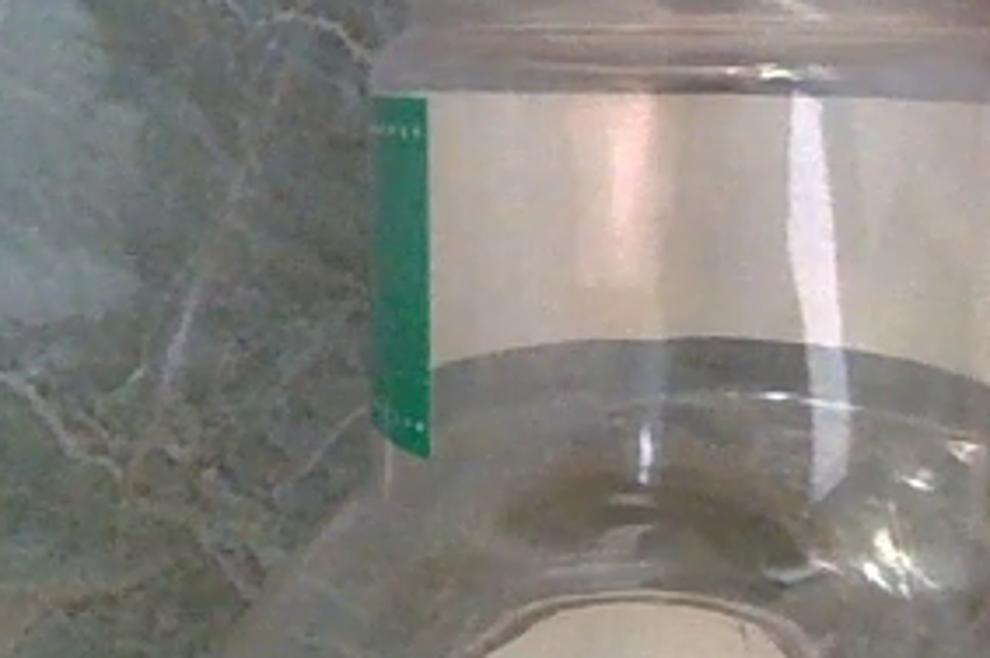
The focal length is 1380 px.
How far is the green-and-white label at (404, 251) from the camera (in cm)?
8.4
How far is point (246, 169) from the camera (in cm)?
10.3
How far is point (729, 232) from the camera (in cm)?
7.8
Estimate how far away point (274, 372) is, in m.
0.106
